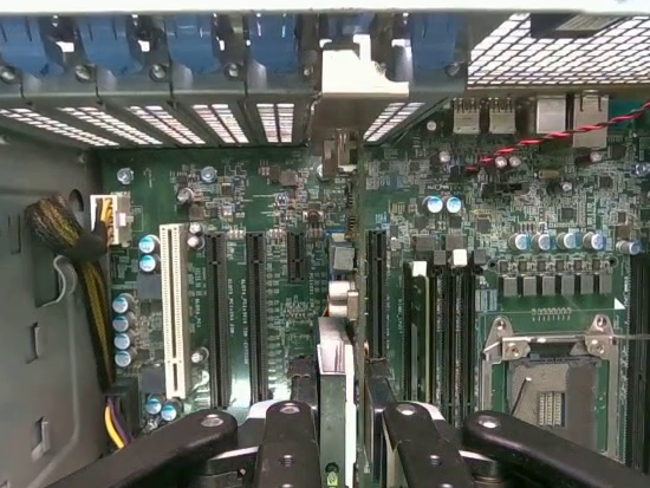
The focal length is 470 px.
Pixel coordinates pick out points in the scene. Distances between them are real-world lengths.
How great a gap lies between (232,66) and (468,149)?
15.0cm

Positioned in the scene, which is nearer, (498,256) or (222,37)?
(222,37)

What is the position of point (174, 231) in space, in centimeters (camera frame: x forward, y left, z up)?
(21.8, 7.1, 0.6)

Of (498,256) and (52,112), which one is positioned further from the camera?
(498,256)

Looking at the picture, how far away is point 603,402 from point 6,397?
0.28 m

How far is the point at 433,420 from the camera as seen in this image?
0.341ft

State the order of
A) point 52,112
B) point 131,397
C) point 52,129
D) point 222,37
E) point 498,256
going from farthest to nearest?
point 498,256 > point 131,397 > point 52,129 > point 52,112 > point 222,37

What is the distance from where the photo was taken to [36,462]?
0.17 metres

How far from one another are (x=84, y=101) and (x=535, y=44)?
0.14 metres

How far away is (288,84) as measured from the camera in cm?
12.7

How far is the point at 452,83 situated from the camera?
130 mm

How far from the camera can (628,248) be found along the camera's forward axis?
24.4 cm

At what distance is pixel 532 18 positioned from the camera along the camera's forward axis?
4.32 inches

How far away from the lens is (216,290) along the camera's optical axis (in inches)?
8.94

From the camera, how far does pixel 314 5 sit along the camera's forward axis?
86 mm

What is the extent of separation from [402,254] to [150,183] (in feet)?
0.43

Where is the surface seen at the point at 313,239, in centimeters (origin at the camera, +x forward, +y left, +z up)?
(23.7, 0.6, 0.2)
